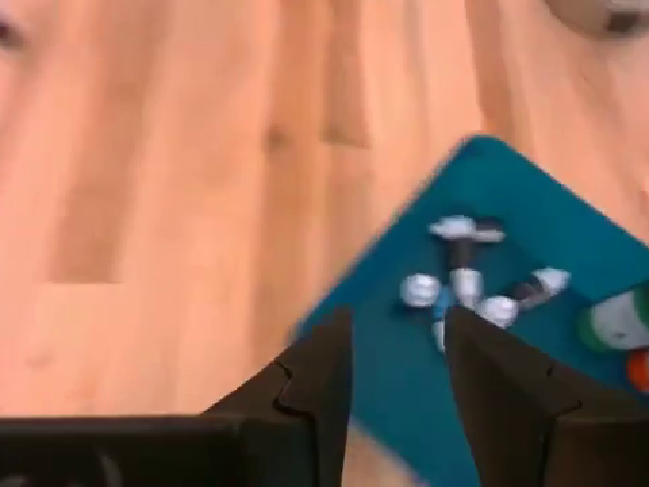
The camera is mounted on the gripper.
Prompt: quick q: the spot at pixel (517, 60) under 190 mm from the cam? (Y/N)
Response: N.

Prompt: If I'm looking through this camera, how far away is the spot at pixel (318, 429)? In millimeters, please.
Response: 63 mm.

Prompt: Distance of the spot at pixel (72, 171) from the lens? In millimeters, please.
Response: 321 mm.

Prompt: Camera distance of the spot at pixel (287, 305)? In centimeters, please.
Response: 29.0 cm.

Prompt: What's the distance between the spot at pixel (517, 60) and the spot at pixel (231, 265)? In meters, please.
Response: 0.306 m.

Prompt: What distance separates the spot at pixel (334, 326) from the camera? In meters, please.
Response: 0.093 m.

